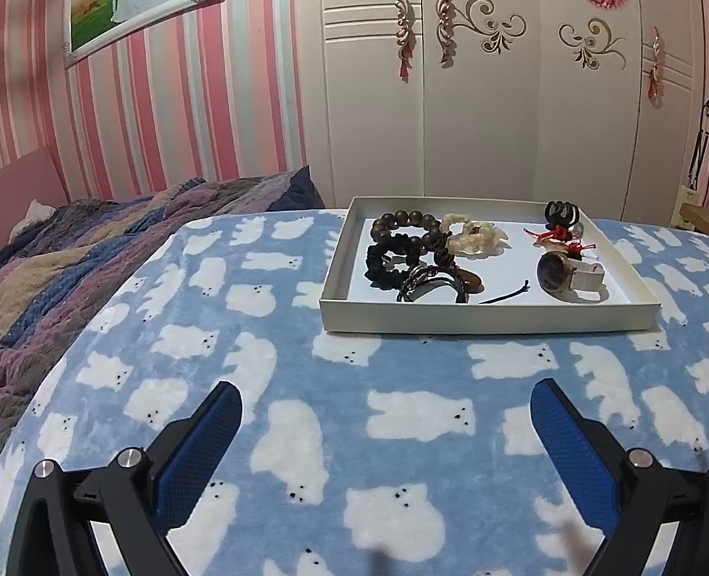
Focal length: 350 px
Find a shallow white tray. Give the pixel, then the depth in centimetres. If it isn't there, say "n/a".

(487,317), 28 cm

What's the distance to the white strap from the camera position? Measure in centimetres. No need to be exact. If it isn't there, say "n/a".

Close to 30 cm.

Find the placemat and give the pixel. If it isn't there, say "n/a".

n/a

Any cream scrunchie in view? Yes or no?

yes

